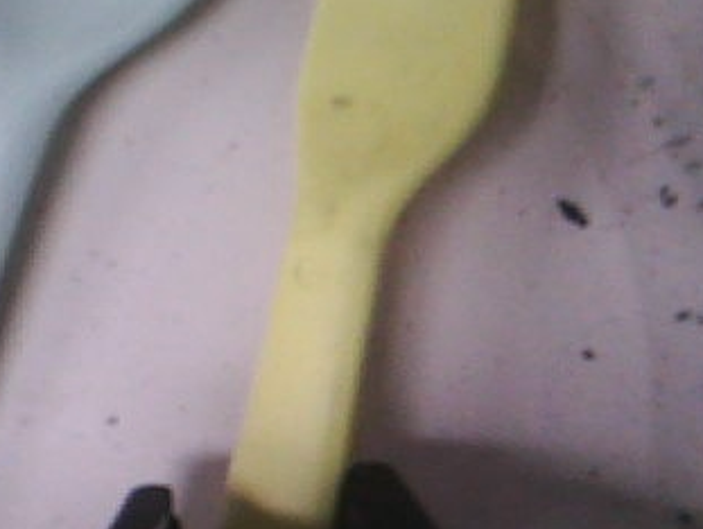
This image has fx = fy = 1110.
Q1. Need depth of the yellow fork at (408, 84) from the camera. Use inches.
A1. 4.9

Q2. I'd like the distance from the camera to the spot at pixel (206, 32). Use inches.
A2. 5.2

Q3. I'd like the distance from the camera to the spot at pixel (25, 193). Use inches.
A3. 5.2

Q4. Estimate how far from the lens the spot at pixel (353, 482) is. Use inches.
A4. 4.4

